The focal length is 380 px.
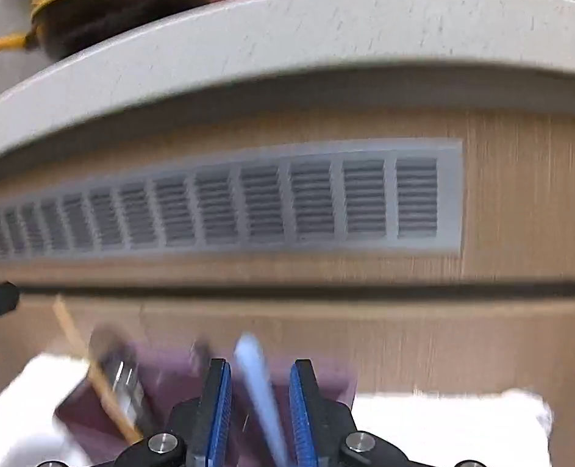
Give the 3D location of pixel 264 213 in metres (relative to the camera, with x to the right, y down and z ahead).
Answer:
(-0.017, -0.015, 0.282)

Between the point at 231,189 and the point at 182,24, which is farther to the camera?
the point at 231,189

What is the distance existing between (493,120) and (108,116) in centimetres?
29.4

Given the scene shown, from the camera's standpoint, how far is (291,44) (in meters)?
0.213

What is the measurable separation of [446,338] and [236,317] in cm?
18.4

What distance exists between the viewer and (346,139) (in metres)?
0.250

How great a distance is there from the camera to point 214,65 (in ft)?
0.743

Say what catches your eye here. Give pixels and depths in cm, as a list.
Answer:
- metal utensil (124, 379): 23.7 cm
- white table (444, 446): 25.0 cm
- purple utensil holder (163, 391): 25.0 cm
- blue-handled utensil (261, 403): 21.3 cm

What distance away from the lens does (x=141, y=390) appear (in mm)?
245

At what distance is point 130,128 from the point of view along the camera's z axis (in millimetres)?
279

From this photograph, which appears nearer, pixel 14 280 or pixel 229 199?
pixel 229 199

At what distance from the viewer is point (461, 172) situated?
24.0 cm

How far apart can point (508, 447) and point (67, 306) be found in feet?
1.542

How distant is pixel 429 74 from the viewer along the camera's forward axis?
0.222 meters

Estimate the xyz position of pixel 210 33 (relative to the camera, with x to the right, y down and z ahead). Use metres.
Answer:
(-0.047, -0.132, 0.218)

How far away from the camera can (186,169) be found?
282mm

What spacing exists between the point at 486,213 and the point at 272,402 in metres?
0.198
